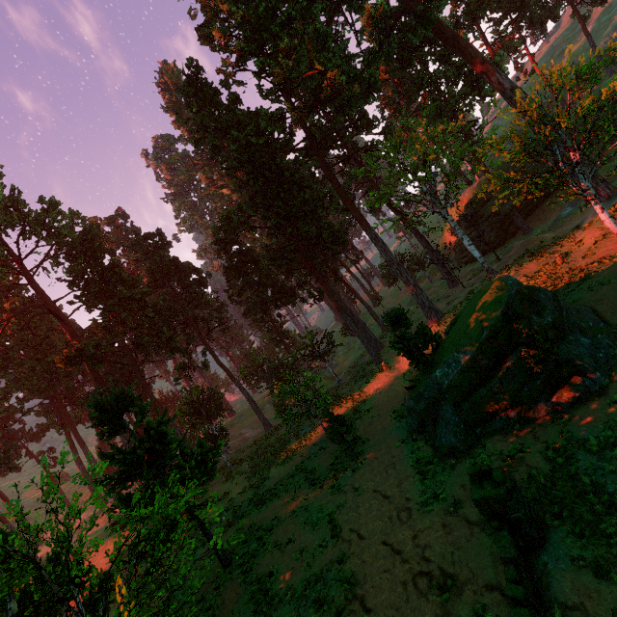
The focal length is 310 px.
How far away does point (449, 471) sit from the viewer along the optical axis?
1395 centimetres

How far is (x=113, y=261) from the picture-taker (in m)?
35.7

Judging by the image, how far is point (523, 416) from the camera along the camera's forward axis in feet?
42.5

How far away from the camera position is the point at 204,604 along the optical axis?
48.8 ft

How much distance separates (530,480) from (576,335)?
6.68m

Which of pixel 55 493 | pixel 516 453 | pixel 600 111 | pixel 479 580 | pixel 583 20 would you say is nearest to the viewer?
pixel 55 493

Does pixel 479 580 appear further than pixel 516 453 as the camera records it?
No

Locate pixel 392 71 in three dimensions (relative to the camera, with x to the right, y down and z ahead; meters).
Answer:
(9.84, -27.59, 35.97)

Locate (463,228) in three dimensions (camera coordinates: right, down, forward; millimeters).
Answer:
(20925, -10756, 41719)

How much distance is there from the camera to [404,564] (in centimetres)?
1113

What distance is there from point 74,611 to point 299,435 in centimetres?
2276

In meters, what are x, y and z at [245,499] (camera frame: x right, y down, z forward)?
(-4.60, 13.93, 22.45)

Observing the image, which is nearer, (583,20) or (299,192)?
(299,192)

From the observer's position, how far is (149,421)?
1548 cm

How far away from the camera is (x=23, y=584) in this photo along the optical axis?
24.2 ft

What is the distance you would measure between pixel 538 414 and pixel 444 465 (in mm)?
4572

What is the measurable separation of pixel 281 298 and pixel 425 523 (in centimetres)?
2903

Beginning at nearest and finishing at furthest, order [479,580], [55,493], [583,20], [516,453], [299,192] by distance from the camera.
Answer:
[55,493] → [479,580] → [516,453] → [299,192] → [583,20]

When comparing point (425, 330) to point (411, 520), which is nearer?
point (411, 520)

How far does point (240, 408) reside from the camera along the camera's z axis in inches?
2295

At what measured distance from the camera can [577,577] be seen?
25.3ft

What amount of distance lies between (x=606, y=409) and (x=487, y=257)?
31925mm

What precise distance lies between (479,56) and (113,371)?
56.2 m
